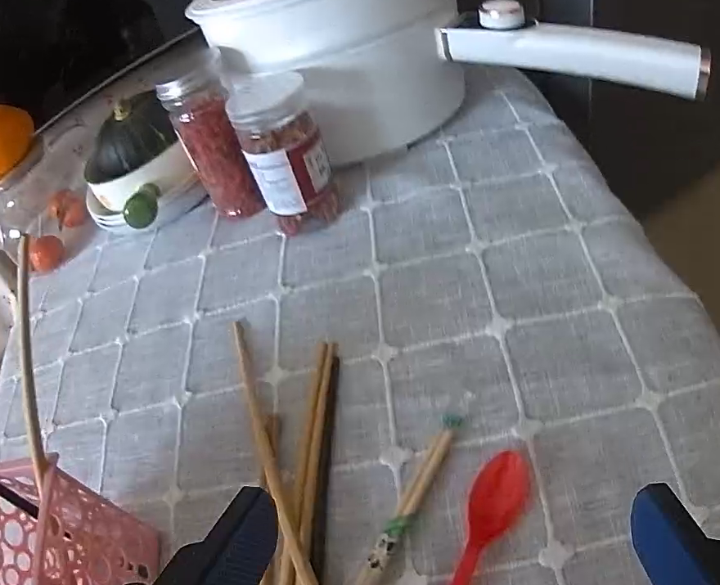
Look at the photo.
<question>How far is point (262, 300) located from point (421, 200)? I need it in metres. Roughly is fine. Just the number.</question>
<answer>0.14</answer>
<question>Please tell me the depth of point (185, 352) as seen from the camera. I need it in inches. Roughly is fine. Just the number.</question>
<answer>14</answer>
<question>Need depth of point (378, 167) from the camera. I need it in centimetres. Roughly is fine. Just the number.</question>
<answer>43</answer>
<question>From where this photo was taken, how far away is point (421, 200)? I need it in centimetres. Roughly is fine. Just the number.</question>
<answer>38</answer>
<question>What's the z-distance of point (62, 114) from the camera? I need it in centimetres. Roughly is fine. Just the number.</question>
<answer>50</answer>
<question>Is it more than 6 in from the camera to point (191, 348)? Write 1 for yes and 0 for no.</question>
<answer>1</answer>
